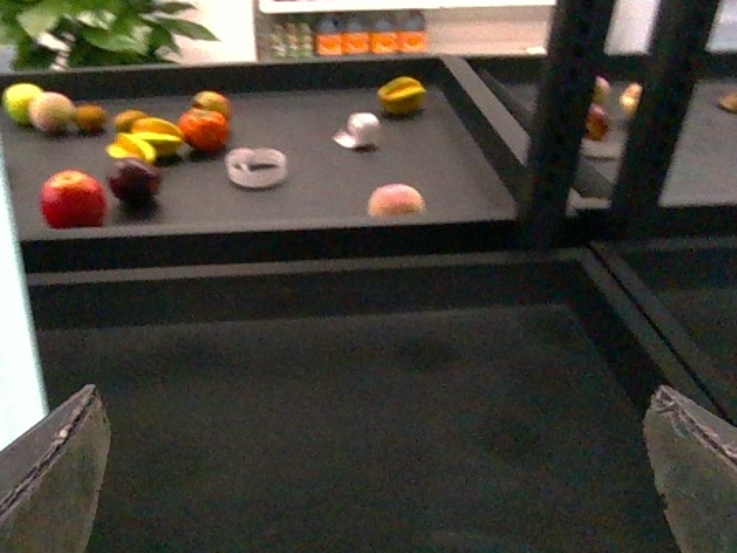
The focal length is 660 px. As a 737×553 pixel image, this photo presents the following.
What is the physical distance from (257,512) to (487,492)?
207mm

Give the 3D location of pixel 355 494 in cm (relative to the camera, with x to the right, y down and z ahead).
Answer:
(-1.3, 19.7, 60.3)

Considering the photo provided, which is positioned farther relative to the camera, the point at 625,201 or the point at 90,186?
the point at 90,186

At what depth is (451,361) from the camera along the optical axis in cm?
75.1

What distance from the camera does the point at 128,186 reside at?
1015 mm

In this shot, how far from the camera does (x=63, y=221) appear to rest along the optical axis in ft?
3.11

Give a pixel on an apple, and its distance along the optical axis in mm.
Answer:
(72, 197), 944 mm

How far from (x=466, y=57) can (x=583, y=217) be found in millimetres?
811

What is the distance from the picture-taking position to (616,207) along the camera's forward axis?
85.9 cm

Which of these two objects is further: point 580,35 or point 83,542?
point 580,35

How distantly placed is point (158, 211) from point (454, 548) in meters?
0.69

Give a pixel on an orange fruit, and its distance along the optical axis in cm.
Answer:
(202,128), 118.2 cm

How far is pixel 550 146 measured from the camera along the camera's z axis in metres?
0.78

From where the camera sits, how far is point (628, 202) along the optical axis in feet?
2.74

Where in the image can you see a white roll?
(255,168)

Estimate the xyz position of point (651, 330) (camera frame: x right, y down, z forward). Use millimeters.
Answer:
(295, 56, 720)

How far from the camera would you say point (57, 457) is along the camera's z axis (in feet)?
0.26

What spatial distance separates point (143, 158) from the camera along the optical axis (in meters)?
1.12

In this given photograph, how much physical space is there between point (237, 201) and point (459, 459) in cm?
58.2

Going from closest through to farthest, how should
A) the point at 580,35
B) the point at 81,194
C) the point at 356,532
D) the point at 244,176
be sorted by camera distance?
the point at 356,532 → the point at 580,35 → the point at 81,194 → the point at 244,176

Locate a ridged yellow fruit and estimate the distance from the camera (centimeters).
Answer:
[403, 95], 133.5 centimeters
